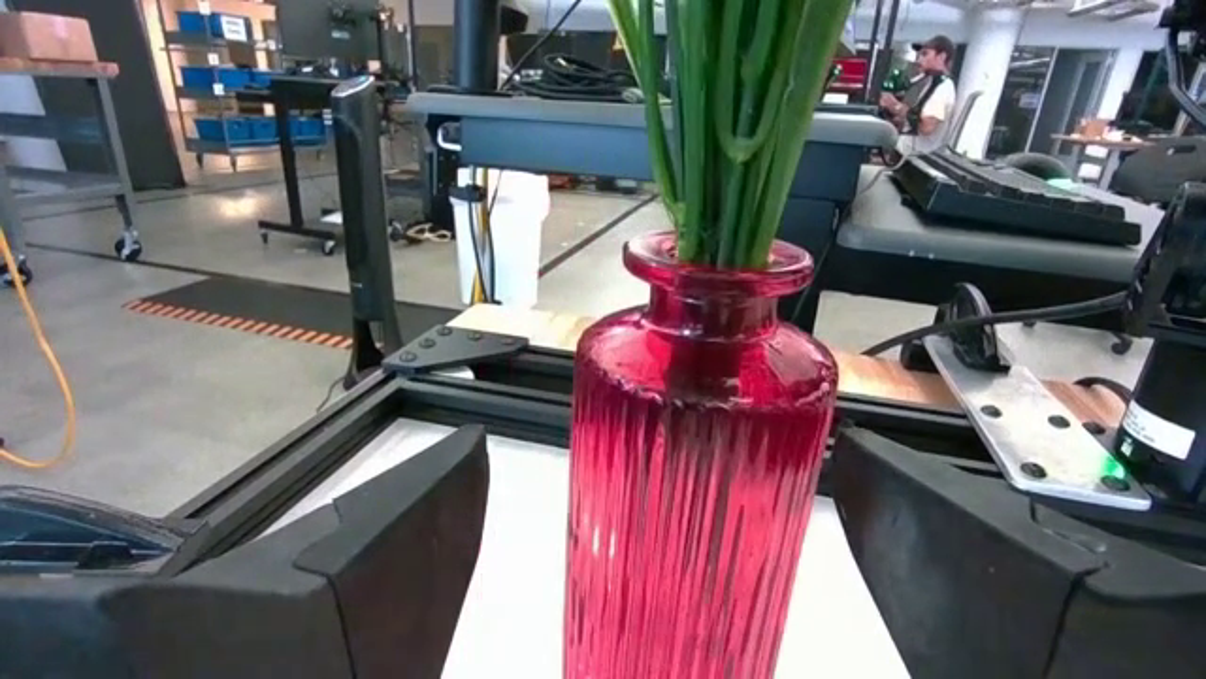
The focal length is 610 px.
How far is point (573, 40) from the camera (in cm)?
67.6
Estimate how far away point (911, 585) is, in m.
0.083
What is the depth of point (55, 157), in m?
3.241
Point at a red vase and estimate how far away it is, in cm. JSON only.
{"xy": [705, 383], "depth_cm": 10.1}
